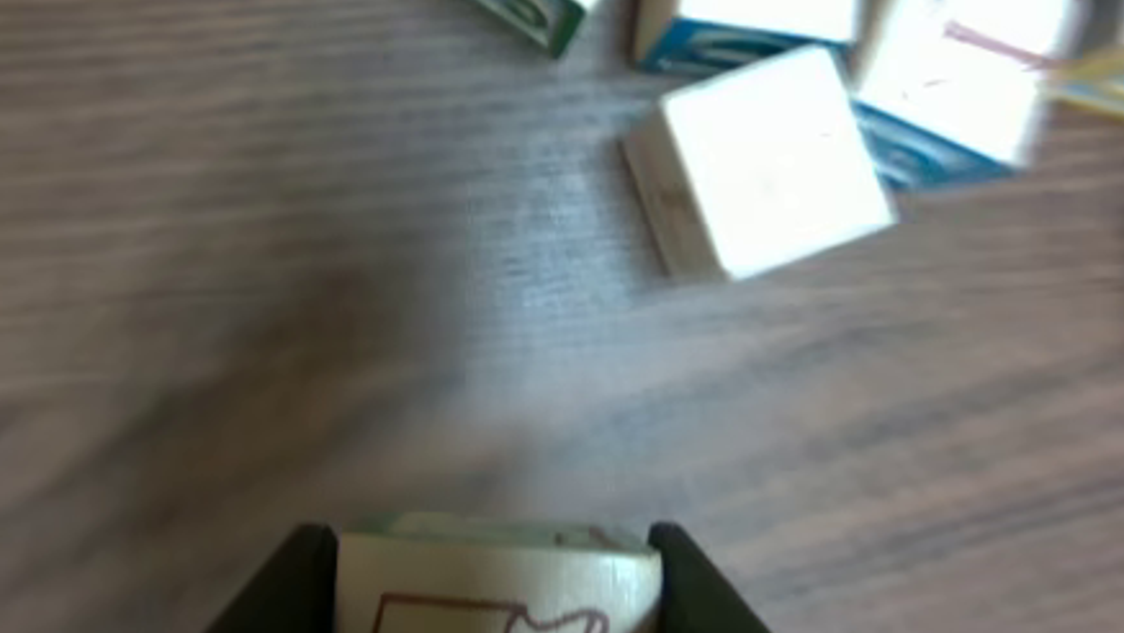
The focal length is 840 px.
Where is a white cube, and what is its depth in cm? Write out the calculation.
Location: (760, 186)
Opposite edges: (647, 207), (861, 131)
Apparent size = √((861 − 647)² + (207 − 131)²) = 227 px
True size ≈ 3.7 cm
Depth = focal length × true size ÷ apparent size = 840 × 3.7 ÷ 227 = 13.7 cm
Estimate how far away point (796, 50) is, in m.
0.14
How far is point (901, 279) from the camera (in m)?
0.16
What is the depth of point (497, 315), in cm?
16.0
